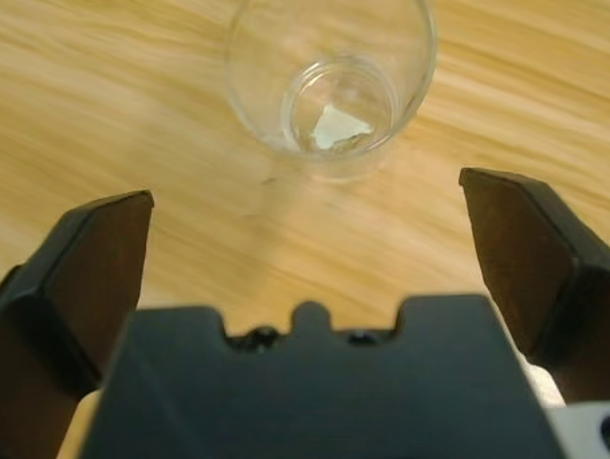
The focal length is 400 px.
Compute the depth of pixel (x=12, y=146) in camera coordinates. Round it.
25 cm.
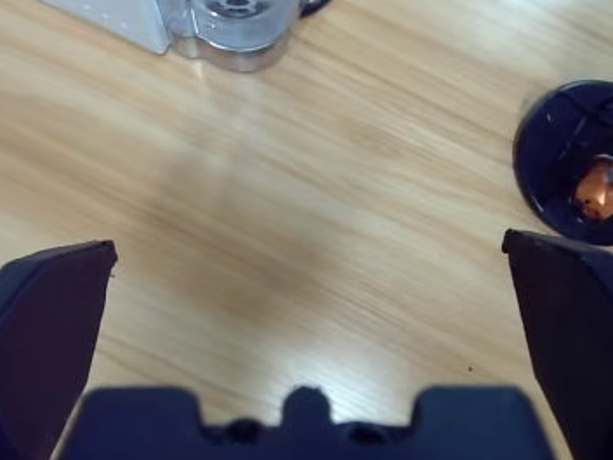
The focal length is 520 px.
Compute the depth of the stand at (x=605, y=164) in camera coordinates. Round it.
30 cm.
